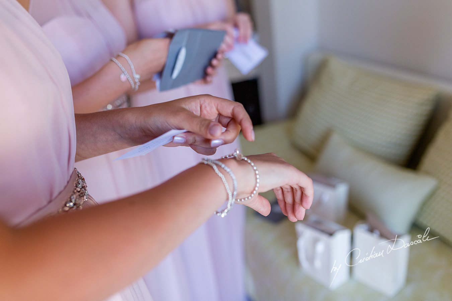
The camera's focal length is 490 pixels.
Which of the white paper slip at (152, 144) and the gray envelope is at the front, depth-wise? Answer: white paper slip
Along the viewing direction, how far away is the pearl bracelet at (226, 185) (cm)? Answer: 51.2
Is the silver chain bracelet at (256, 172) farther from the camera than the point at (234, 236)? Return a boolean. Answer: False
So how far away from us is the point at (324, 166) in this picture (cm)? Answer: 128.4
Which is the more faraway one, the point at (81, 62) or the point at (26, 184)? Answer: point at (81, 62)
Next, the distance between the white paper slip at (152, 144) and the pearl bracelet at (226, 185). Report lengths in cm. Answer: 8.9
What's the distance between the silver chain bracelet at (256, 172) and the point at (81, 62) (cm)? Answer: 43.1
